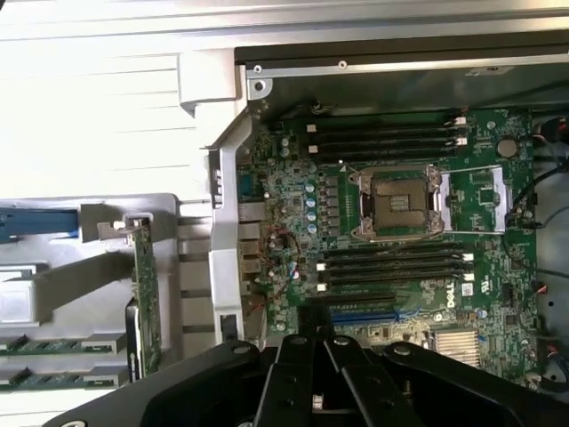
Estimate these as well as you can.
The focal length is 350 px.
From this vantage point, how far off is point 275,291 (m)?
0.365 m.
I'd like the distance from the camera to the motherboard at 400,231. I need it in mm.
361 mm.
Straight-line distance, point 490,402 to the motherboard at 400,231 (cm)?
29.2 cm.
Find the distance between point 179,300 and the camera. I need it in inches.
15.1 in.
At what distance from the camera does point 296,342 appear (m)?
0.110 m.
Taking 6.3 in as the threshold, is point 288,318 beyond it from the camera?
Yes.
